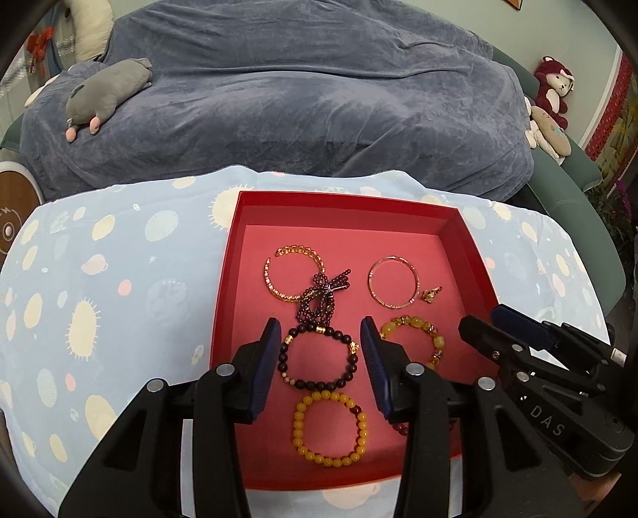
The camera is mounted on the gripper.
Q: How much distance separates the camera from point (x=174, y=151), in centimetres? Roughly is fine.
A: It's 58cm away.
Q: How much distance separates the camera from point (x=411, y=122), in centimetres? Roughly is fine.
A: It's 66cm away.
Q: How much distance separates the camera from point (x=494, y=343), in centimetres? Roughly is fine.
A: It's 11cm away.
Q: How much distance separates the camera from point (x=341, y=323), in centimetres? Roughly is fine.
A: It's 21cm away.
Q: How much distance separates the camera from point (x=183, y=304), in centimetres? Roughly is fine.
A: It's 20cm away.
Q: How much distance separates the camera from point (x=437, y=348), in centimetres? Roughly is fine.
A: It's 20cm away.
